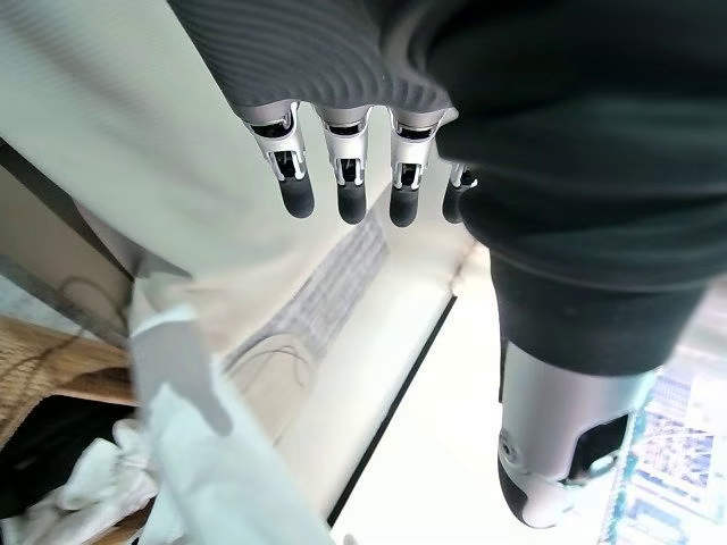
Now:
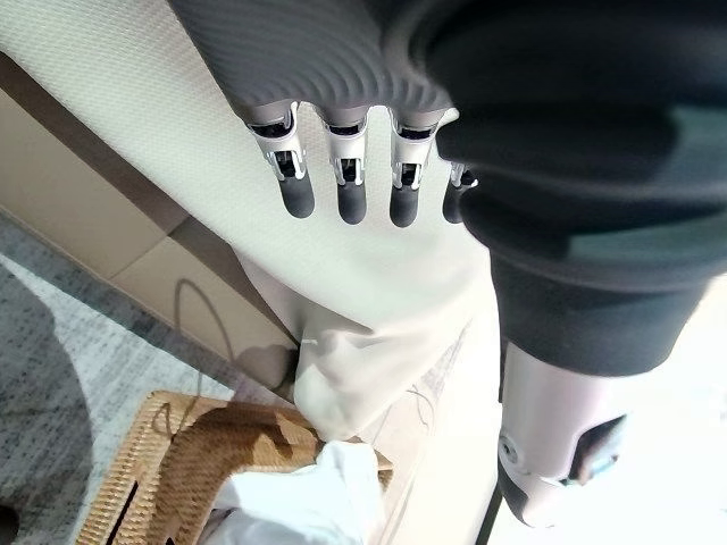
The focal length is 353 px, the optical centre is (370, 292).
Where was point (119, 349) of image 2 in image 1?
out of view
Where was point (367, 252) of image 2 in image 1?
[172, 206]
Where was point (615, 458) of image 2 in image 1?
on the gripper
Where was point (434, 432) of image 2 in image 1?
[310, 393]
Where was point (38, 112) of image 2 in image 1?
out of view
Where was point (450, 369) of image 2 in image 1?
[334, 338]
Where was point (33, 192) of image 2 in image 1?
out of view
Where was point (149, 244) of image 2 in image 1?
out of view
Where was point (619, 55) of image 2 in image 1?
on the gripper
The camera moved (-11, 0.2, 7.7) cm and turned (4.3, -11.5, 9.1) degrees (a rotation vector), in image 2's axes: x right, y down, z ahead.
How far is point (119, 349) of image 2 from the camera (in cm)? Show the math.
Same point in image 1: out of view, so can't triangulate
Depth ≈ 46.4 cm
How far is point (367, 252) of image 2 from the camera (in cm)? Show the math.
Same point in image 1: (172, 206)
Lens distortion: small
With the camera's turn undone = (172, 206) rotated by (-4.3, 11.5, -9.1) degrees = (250, 264)
Shift in x = 250 - 367 = -117 px
Pixels from centre = 250 - 370 = -120 px
Depth = (focal length * move right - pixels from centre * move ahead) / shift = (353 * (-11) - (-120) * 7.7) / (-117) = (-3883 - (-924)) / (-117) = -2959 / (-117) = 25.3 cm
